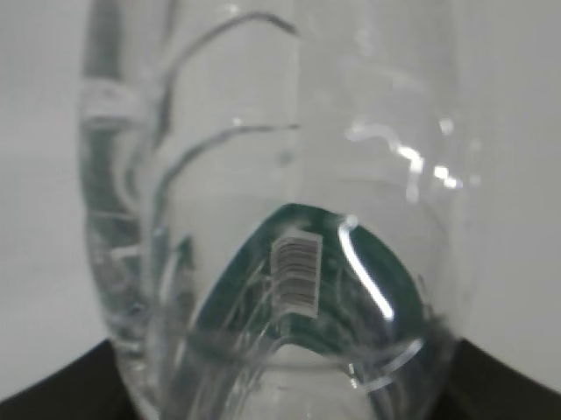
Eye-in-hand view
Operator: Camera-to-spot at (31, 356) range? (Unit: mm) A rough figure will do. Return JSON.
Robot: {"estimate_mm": 261}
Operator: I'd like the distance from the camera to the spot at (20, 228). (Unit: mm) A rough figure will do. Return JSON.
Robot: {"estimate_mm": 236}
Operator: 200 mm: is the spot at (419, 395) farther than that from the camera? Return JSON.
Robot: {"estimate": false}
Operator: What's the distance between the spot at (20, 228) and the spot at (419, 395)? (Unit: mm) A rough figure will do. Return JSON.
Robot: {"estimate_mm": 232}
